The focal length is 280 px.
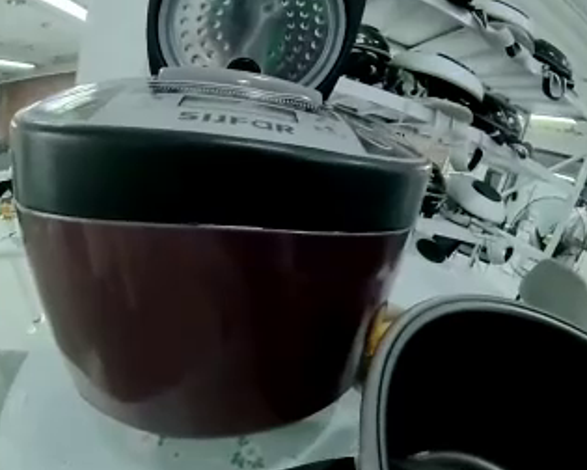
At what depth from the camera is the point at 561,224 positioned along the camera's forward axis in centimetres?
125.3

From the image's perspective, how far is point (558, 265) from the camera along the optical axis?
926 millimetres

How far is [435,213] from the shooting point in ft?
4.077

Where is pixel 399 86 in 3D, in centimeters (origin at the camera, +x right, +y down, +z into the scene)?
(39.2, -61.9, 110.0)

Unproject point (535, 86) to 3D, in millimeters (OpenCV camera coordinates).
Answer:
(1178, -890, 1170)

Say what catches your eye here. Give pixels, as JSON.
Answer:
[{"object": "inner pot", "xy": [567, 411]}]

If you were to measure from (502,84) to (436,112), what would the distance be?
0.916 meters

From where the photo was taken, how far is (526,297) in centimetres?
109.7

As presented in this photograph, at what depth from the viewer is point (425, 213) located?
1219 millimetres

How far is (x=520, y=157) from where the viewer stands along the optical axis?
105.2cm

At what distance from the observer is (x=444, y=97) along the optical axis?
996 millimetres

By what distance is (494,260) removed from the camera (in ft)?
3.919
